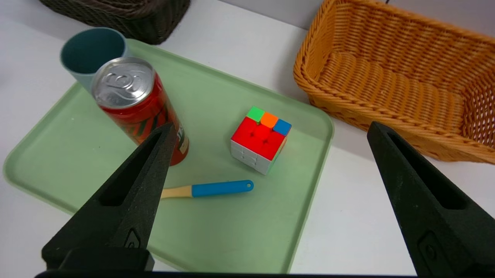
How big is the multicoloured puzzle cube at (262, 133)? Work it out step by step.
Physical size ≈ 7.3 cm
Endpoints: (244, 163), (273, 115)
Apparent size = √((273 - 244)² + (163 - 115)²) = 56 px
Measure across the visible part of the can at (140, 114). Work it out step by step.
Physical size ≈ 5.5 cm
Endpoints: (124, 131), (164, 90)
Apparent size = √((164 - 124)² + (131 - 90)²) = 57 px
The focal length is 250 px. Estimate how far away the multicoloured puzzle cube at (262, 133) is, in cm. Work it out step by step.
Distance from the camera = focal length × physical size / apparent size = 250 × 7.3 / 56 = 32.6 cm
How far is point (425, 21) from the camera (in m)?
0.35
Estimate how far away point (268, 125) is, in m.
0.31
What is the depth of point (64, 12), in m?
0.41
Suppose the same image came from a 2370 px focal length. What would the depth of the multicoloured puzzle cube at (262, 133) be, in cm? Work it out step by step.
Distance from the camera = focal length × physical size / apparent size = 2370 × 7.3 / 56 = 308.9 cm
